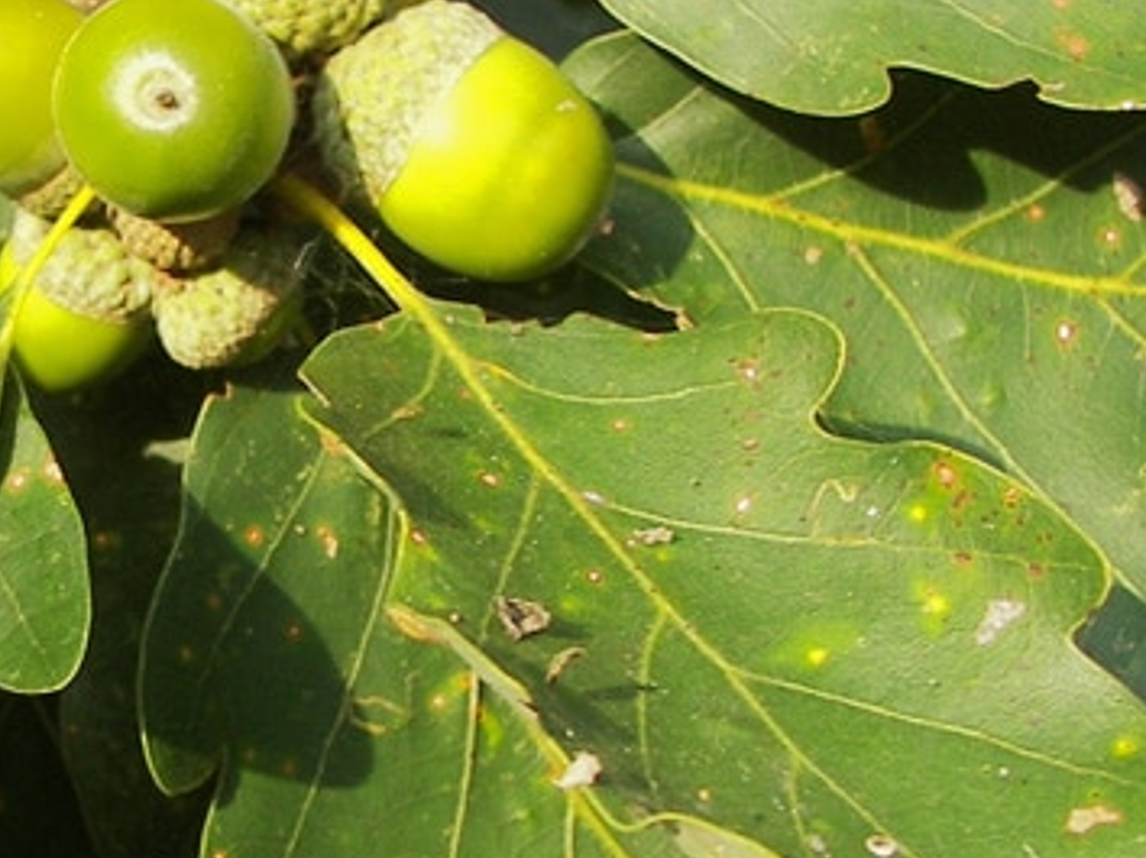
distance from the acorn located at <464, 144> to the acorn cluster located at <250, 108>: 1.8 cm
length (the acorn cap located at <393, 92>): 1.5 cm
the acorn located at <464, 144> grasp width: 1.6 cm
